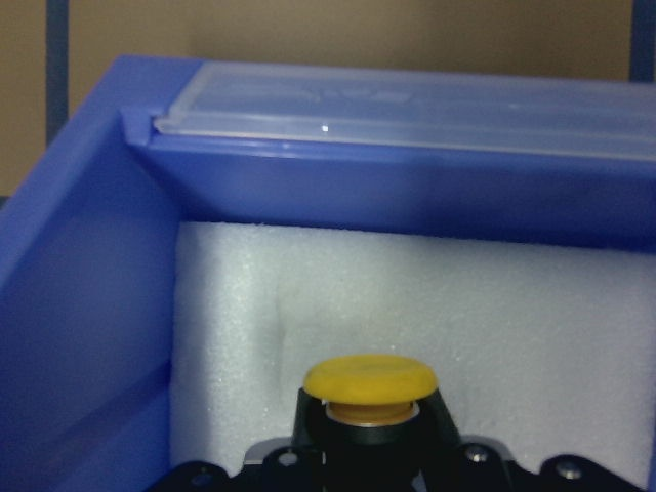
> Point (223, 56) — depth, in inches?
Point (223, 56) sits about 7.7 inches away.
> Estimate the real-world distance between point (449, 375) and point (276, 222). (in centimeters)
Looks like 8.2 centimeters.
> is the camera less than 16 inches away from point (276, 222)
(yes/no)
Yes.
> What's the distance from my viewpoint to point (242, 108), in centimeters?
It's about 13.5 centimeters away.
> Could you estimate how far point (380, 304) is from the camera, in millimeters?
Point (380, 304) sits about 167 millimeters away.
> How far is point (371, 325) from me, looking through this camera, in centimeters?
16.7 centimeters, roughly.
